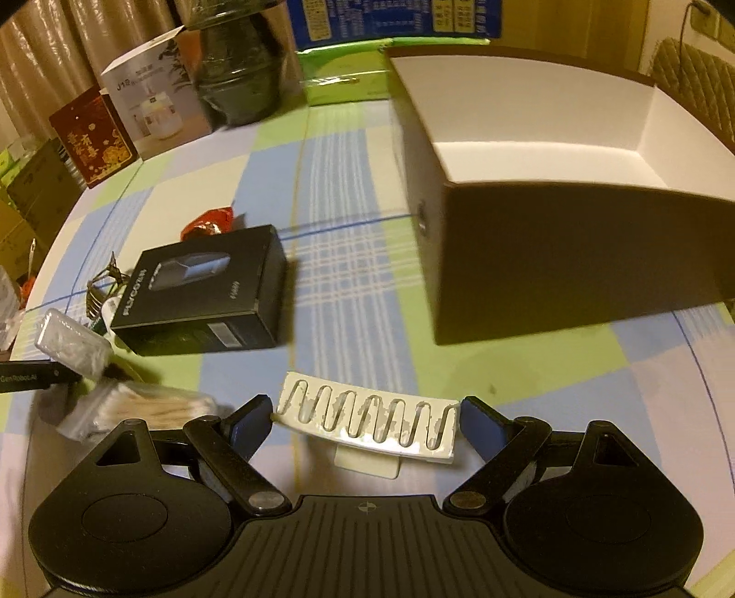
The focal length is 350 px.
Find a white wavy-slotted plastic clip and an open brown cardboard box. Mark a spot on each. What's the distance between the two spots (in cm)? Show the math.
White wavy-slotted plastic clip: pixel (369, 422), depth ≈ 13.2 cm
Open brown cardboard box: pixel (573, 257), depth ≈ 14.5 cm
Difference in the image plane ≈ 12.3 cm
Depth difference = 14.5 - 13.2 = 1.3 cm
Distance = √(difference in the image plane² + depth difference²) = √(12.3² + 1.3²) = 12.4 cm
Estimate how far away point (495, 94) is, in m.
0.279
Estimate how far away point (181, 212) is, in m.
0.331
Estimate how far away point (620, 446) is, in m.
0.066
